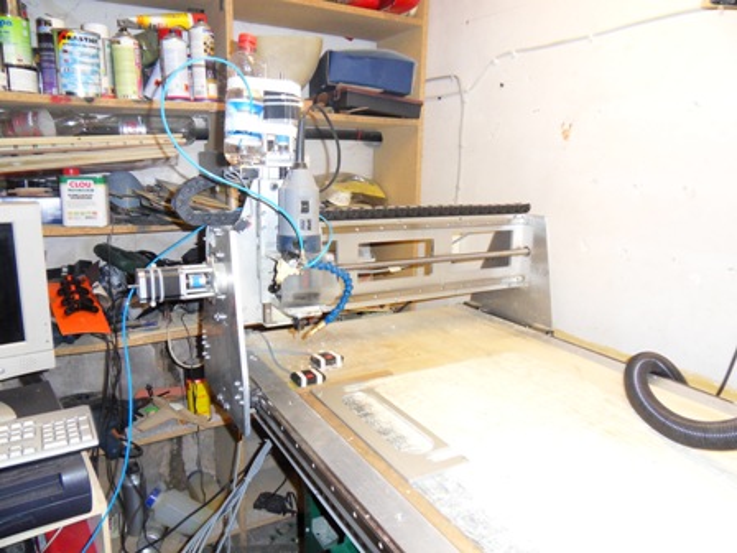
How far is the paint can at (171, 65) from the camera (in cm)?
144.7
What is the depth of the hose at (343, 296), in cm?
94.2
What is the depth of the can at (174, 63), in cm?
144.7
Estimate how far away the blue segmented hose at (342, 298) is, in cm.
94.2
